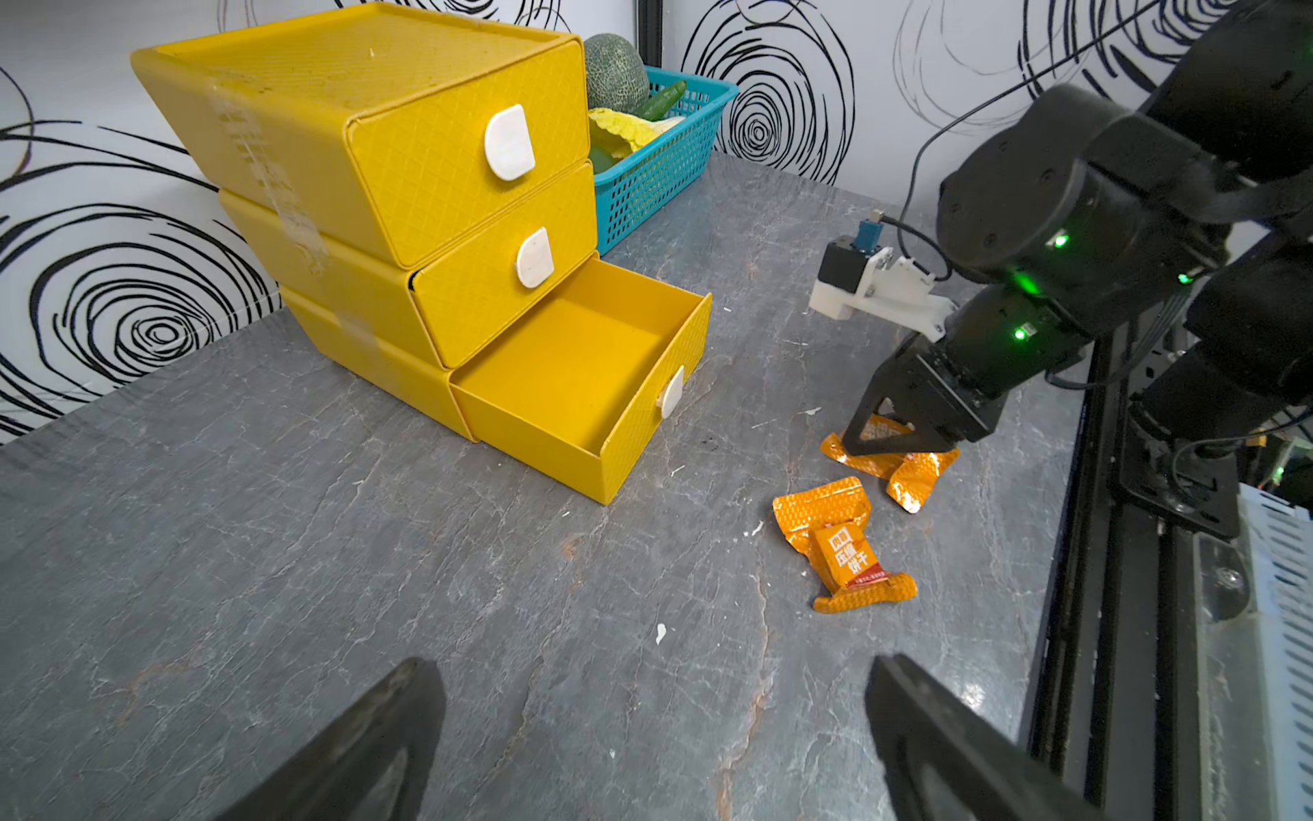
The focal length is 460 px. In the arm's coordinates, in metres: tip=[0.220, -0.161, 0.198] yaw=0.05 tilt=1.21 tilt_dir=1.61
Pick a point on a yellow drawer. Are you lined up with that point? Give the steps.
Yellow drawer: pixel (334, 112)
Going straight down, the gripper lands at: (647, 790)
Error right in the picture ≈ -0.150 m
Error up in the picture ≈ 0.220 m
Picture right, in the arm's axes = (cos(yaw), sin(yaw)) = (cos(0.05), sin(0.05)) = (0.999, 0.050)
Picture up, in the arm's axes = (-sin(yaw), cos(yaw)) = (-0.050, 0.999)
Move = error right * picture right + error up * picture up = -0.150 * (0.999, 0.050) + 0.220 * (-0.050, 0.999) = (-0.161, 0.212) m
New position = tip + move = (0.220, -0.161) + (-0.161, 0.212) = (0.059, 0.051) m
Length of the move = sqrt((-0.161)^2 + 0.212^2) = 0.266 m
Lined up (within 0.02 m)? 0.266 >= 0.02, so no
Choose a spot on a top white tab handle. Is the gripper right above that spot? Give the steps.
Top white tab handle: pixel (508, 146)
Going straight down, the gripper lands at: (647, 790)
Error right in the picture ≈ -0.087 m
Error up in the picture ≈ 0.278 m
Picture right, in the arm's axes = (cos(yaw), sin(yaw)) = (cos(0.05), sin(0.05)) = (0.999, 0.050)
Picture up, in the arm's axes = (-sin(yaw), cos(yaw)) = (-0.050, 0.999)
Move = error right * picture right + error up * picture up = -0.087 * (0.999, 0.050) + 0.278 * (-0.050, 0.999) = (-0.101, 0.273) m
New position = tip + move = (0.220, -0.161) + (-0.101, 0.273) = (0.119, 0.112) m
Length of the move = sqrt((-0.101)^2 + 0.273^2) = 0.291 m
Lined up (within 0.02 m)? 0.291 >= 0.02, so no
